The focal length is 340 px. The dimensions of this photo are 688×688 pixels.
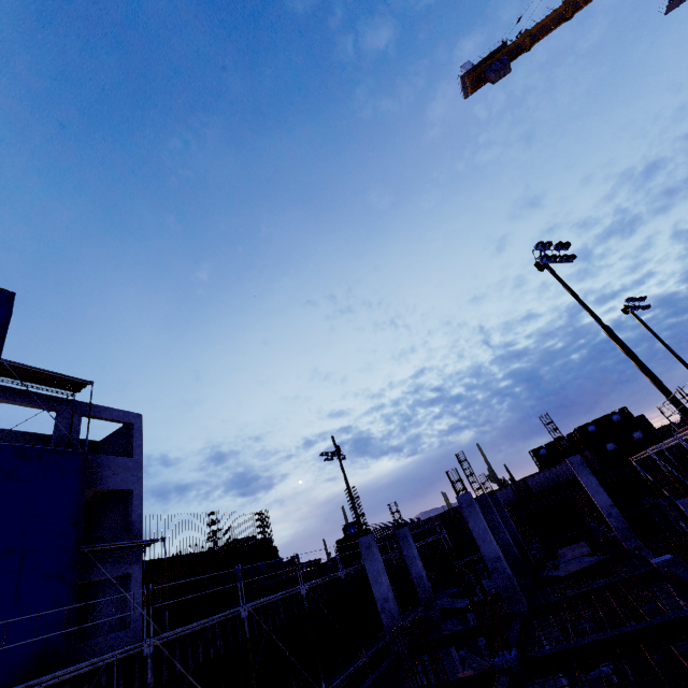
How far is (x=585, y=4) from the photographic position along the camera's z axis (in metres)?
43.4

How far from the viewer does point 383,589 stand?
1466 centimetres

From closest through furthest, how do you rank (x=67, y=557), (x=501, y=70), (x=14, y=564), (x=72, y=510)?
(x=14, y=564), (x=67, y=557), (x=72, y=510), (x=501, y=70)

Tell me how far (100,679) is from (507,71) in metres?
64.1

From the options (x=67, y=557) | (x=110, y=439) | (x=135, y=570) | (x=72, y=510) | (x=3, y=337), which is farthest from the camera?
(x=110, y=439)

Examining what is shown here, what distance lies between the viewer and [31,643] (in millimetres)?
11562

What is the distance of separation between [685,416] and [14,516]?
2799 cm

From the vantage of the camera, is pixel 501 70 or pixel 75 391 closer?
pixel 75 391

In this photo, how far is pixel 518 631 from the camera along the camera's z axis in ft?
34.2

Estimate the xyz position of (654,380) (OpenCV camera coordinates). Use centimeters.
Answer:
(1481, 172, 1642)

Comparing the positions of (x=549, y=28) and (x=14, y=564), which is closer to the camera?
(x=14, y=564)

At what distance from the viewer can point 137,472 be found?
1959 cm

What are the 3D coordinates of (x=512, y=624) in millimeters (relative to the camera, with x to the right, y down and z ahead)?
(5544, 9228, 11336)

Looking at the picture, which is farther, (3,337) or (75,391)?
(75,391)

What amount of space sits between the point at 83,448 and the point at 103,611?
9.22 m

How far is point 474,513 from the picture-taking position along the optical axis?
14.1m

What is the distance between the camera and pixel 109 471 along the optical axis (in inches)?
722

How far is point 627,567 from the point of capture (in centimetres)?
2073

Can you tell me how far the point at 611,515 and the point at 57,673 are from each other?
20.6 metres

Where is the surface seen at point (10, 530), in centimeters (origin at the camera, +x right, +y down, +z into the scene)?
(-1219, 681, 1256)

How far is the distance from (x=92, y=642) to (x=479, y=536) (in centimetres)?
1648

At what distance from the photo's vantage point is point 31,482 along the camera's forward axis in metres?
13.8

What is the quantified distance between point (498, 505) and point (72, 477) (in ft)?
77.0
